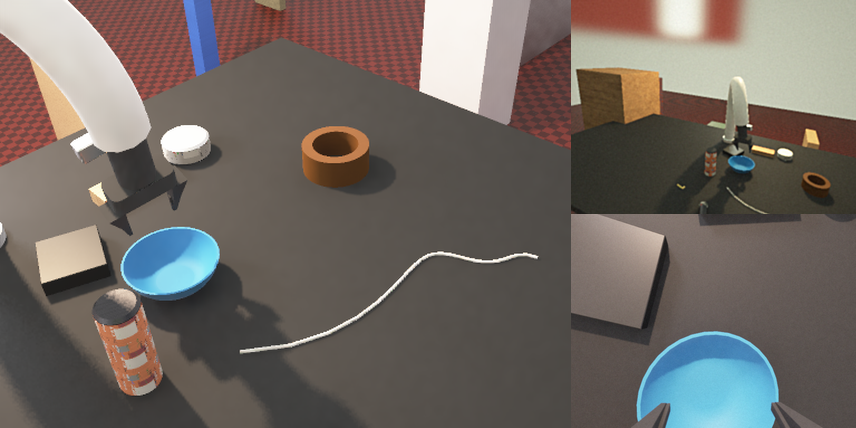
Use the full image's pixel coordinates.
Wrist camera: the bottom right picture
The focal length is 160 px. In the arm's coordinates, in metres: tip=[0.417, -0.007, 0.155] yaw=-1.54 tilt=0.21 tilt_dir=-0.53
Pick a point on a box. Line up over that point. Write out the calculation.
Box: at (614, 270)
Going straight down, the gripper lands at: (705, 364)
Offset right in the image ≈ -0.090 m
Offset up in the image ≈ 0.100 m
Image right, in the arm's axes = (cos(yaw), sin(yaw)) = (cos(-1.54), sin(-1.54)) = (0.031, -1.000)
Image up, in the arm's axes = (-sin(yaw), cos(yaw)) = (1.000, 0.031)
Move = offset right × image right + offset up × image up = -0.090 × (0.031, -1.000) + 0.100 × (1.000, 0.031) = (0.097, 0.093) m
Goal = tip + move = (0.417, -0.007) + (0.097, 0.093) = (0.514, 0.086) m
Length of the move = √(0.097² + 0.093²) = 0.134 m
Lined up before the move (within 0.02 m)? 0.134 ≥ 0.02, so no
